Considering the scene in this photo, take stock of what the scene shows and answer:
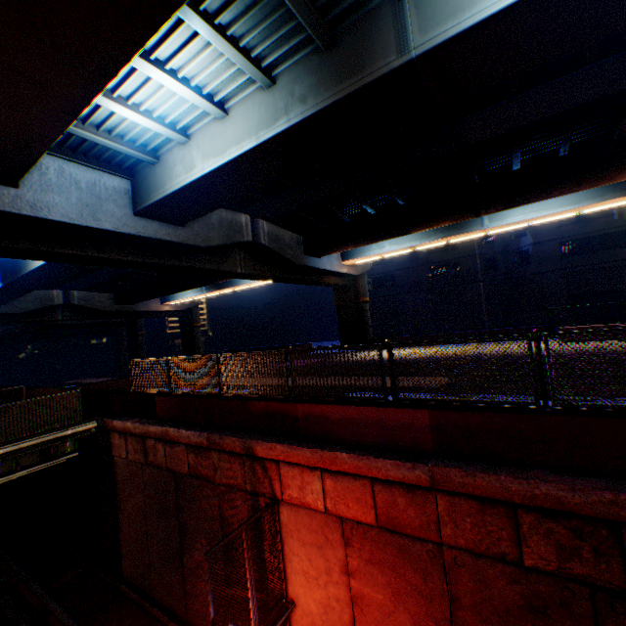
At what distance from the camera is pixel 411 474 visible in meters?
5.63

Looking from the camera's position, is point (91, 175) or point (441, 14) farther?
point (91, 175)

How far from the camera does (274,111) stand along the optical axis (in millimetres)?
8031

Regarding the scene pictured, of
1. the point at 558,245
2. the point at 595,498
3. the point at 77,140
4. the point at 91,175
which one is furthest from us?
the point at 558,245

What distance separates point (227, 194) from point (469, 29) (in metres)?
8.03

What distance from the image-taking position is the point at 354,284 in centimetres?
3028

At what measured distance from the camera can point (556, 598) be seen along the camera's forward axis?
470 centimetres

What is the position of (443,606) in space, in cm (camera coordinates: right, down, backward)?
(233, 523, -557)

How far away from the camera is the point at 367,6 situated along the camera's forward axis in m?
6.56

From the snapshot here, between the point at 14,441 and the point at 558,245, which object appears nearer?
the point at 14,441

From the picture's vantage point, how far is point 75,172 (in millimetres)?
10352

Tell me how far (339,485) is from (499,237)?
3695 cm

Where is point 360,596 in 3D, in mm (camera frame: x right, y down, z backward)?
(983, 5866, -6484)

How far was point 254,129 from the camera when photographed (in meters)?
8.41

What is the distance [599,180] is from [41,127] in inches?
779

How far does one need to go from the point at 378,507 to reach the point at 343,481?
2.64ft

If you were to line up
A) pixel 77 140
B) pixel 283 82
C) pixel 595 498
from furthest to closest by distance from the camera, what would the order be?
1. pixel 77 140
2. pixel 283 82
3. pixel 595 498

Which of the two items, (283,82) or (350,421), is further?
(283,82)

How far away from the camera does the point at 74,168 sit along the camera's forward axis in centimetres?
1034

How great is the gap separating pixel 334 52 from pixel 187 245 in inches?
370

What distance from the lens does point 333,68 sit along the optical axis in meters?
7.08

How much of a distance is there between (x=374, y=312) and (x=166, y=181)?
33459 millimetres

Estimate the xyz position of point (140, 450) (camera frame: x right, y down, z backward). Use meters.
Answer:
(-6.06, 4.83, -10.99)
